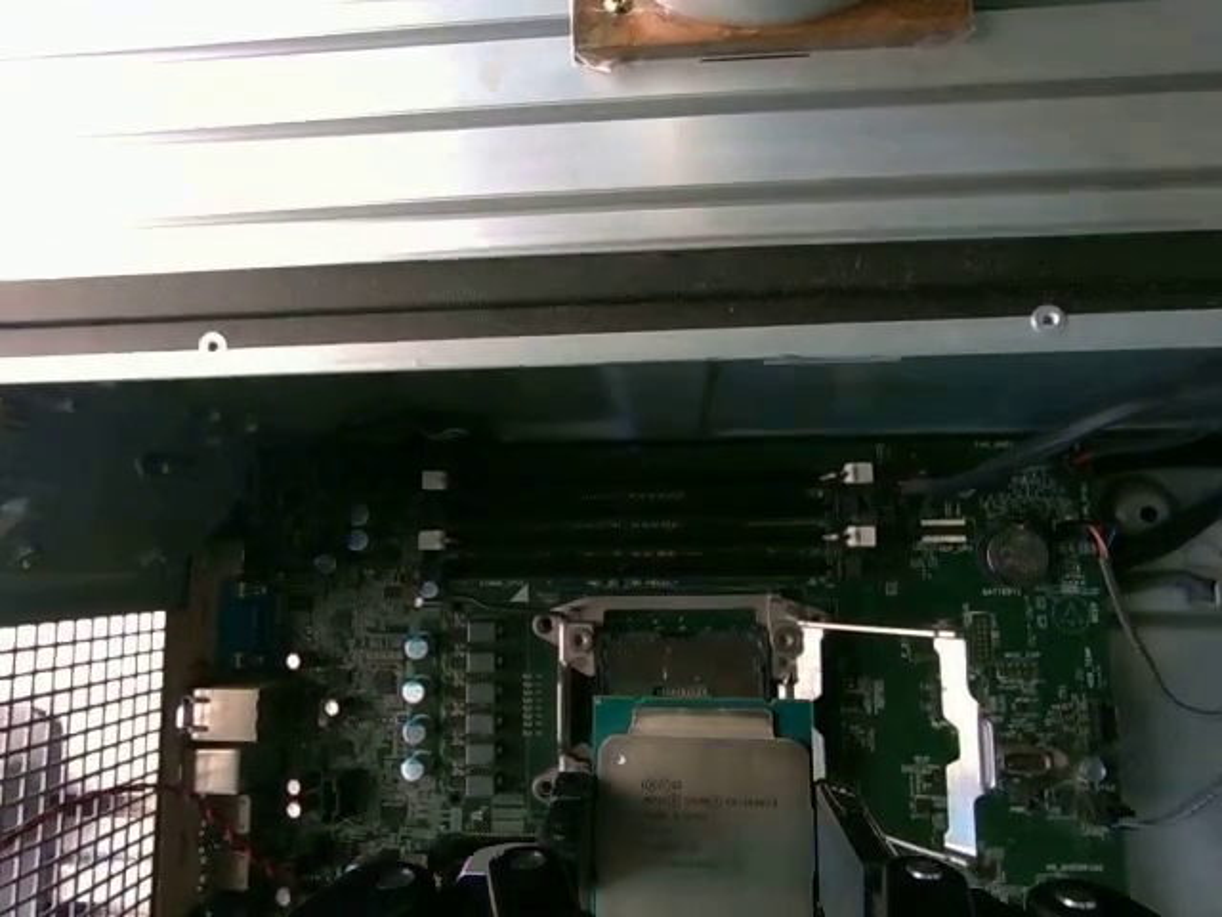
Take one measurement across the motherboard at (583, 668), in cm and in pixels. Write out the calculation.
Physical span ≈ 30.1 cm
Edge pixels: (218, 668), (1106, 668)
Apparent span = 1106 - 218 = 888 px
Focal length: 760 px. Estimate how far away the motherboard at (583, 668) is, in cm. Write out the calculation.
Depth = focal length * physical span / apparent span = 760 * 30.1 / 888 = 25.8 cm
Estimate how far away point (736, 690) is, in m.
0.255
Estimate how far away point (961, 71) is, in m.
0.298
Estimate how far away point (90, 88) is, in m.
0.331
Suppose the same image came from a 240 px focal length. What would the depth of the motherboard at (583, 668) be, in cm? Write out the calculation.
Depth = focal length * physical span / apparent span = 240 * 30.1 / 888 = 8.1 cm
